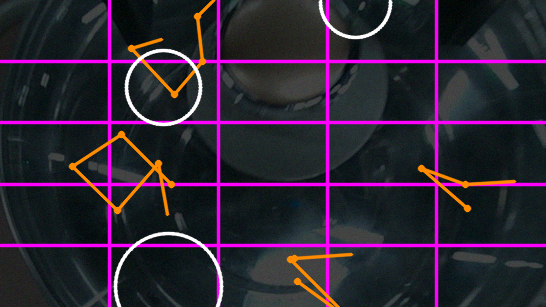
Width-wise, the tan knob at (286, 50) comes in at 36 mm.
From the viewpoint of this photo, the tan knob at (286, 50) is 140 mm away.
